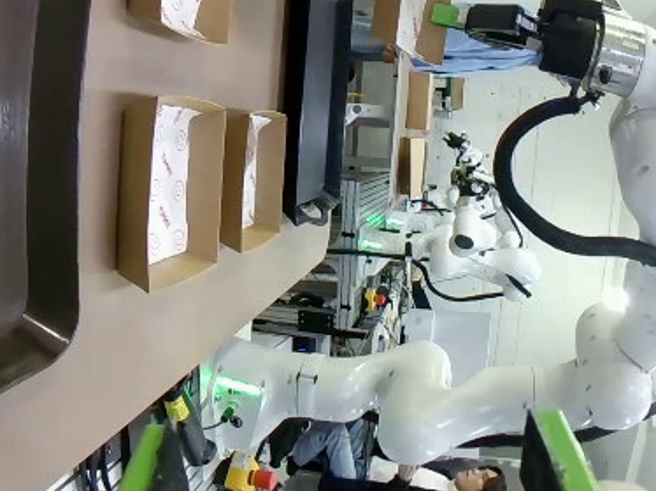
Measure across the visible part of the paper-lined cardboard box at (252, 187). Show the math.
Physical span ≈ 14.8 cm
Opposite edges: (249, 250), (257, 112)
Span in the image = √((257 - 249)² + (250 - 112)²) = 138 px
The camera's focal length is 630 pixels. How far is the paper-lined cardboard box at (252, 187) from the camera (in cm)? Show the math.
Distance = focal length × physical span / span in the image = 630 × 14.8 / 138 = 67.6 cm
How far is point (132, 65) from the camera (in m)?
0.437
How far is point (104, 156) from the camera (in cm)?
41.7
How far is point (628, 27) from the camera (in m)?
0.619
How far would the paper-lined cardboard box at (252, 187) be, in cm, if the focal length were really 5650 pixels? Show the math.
Distance = focal length × physical span / span in the image = 5650 × 14.8 / 138 = 605.9 cm
